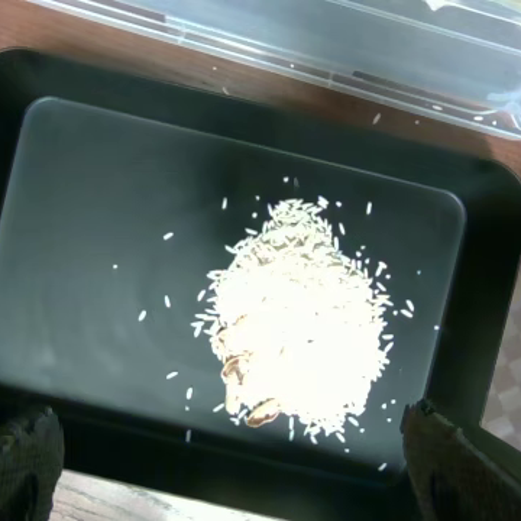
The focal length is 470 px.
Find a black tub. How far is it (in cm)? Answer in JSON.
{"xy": [103, 158], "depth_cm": 25.3}
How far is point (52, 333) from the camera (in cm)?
25.5
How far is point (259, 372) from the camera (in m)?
0.255
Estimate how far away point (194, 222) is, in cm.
25.4
